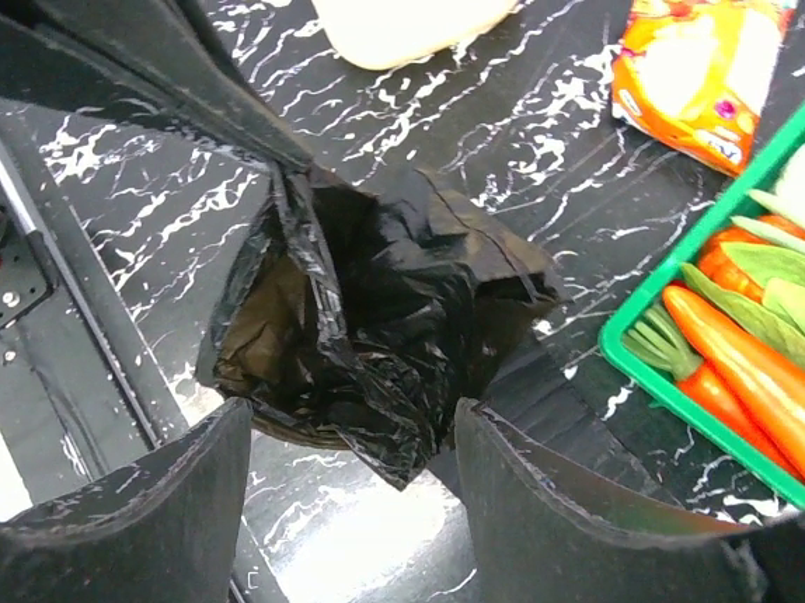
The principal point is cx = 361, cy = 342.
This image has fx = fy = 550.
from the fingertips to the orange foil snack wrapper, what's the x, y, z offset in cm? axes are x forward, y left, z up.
25.0, -24.7, 22.4
